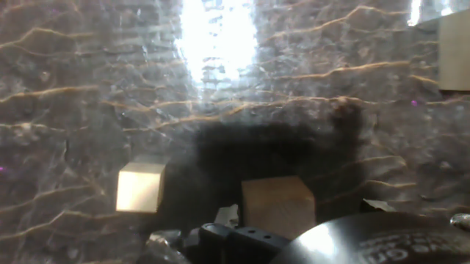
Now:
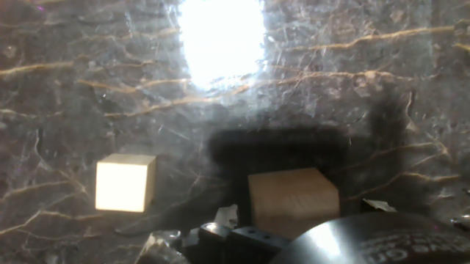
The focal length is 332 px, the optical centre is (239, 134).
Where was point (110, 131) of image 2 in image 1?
[127, 143]
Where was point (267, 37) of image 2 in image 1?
[259, 68]
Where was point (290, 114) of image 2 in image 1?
[277, 130]
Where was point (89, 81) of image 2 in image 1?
[110, 102]
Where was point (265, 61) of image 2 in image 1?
[257, 87]
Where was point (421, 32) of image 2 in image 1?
[383, 65]
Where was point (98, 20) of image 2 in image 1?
[119, 51]
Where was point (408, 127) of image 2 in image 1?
[373, 142]
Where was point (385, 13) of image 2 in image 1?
[354, 49]
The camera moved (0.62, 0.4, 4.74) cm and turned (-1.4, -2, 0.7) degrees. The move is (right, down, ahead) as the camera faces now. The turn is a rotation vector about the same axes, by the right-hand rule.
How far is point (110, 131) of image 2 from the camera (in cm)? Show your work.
Same point in image 1: (127, 143)
Lens distortion: small
With the camera's turn undone = (127, 143) rotated by (1.4, 2, -0.7) degrees = (140, 136)
Disparity in x = 140 − 110 = 30 px
Pixels from centre = 140 − 239 = -99 px
Depth = (focal length × move right − pixels from centre × move ahead) ÷ disparity = (332 × 0.62 − (-99) × 4.74) ÷ 30 = (205.84 − (-469.26)) ÷ 30 = 675.1 ÷ 30 = 22.5 cm
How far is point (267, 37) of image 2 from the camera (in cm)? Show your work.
Same point in image 1: (259, 68)
Lens distortion: small
With the camera's turn undone = (259, 68) rotated by (1.4, 2, -0.7) degrees = (270, 59)
Disparity in y = 59 − 37 = 22 px
Pixels from centre = 59 − 134 = -75 px
Depth = (focal length × move down − pixels from centre × move ahead) ÷ disparity = (332 × 0.4 − (-75) × 4.74) ÷ 22 = (132.8 − (-355.5)) ÷ 22 = 488.3 ÷ 22 = 22.2 cm
